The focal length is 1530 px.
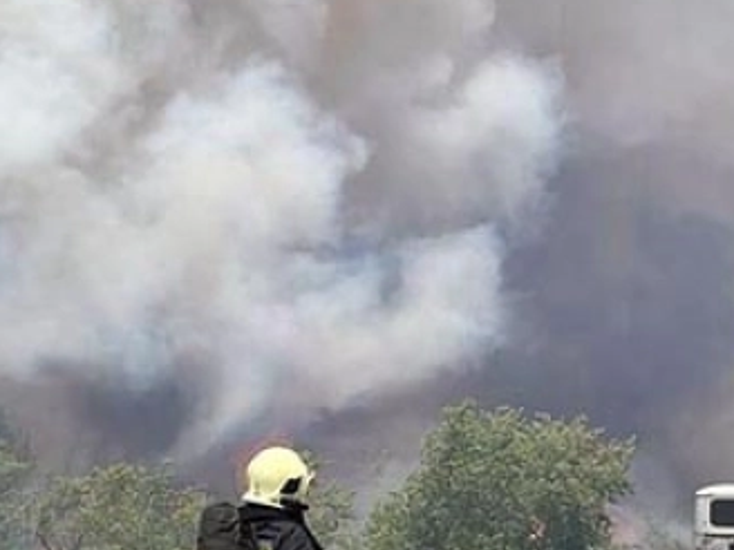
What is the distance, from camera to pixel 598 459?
48.0 metres

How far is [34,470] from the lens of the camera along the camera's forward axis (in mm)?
60730

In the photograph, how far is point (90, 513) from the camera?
49.4 meters

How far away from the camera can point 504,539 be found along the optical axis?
44.4m

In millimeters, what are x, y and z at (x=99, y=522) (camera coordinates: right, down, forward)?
(-8700, 8060, 49034)

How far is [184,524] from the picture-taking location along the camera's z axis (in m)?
50.0

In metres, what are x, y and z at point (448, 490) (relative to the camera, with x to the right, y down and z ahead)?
(2.34, 6.30, 44.80)

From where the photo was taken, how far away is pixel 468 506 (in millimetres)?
44750

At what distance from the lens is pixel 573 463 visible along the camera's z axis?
47068 millimetres

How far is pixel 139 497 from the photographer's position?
5015cm

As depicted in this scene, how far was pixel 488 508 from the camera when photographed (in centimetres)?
4481

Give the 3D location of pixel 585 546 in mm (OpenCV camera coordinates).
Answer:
(6464, 8142, 46306)
